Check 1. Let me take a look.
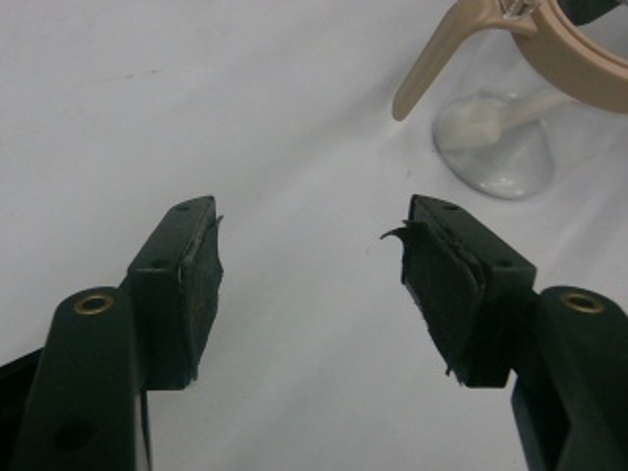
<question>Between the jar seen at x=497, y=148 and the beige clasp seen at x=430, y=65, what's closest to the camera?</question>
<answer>the beige clasp</answer>
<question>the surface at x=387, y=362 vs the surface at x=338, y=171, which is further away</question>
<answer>the surface at x=338, y=171</answer>
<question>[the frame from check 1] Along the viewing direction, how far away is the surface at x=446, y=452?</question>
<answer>approx. 18.4cm</answer>
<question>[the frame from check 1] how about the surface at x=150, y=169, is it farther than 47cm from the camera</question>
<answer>nope</answer>
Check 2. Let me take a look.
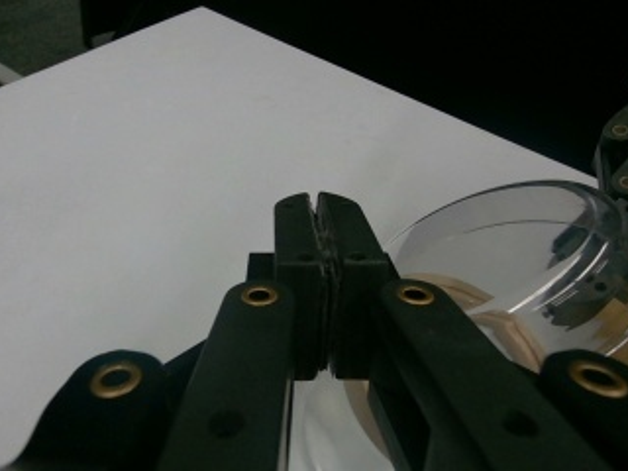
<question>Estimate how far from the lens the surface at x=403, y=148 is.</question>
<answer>approx. 40.4cm</answer>
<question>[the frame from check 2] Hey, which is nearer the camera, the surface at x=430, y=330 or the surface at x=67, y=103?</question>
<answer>the surface at x=430, y=330</answer>
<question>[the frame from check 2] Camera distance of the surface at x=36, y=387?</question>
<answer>approx. 19.6cm</answer>
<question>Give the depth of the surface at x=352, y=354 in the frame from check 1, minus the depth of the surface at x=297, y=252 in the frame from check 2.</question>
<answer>10.5cm</answer>
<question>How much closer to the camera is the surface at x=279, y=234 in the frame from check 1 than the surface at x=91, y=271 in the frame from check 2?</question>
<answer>3.5cm</answer>
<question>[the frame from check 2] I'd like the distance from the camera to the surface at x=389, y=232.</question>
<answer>approx. 32.9cm</answer>
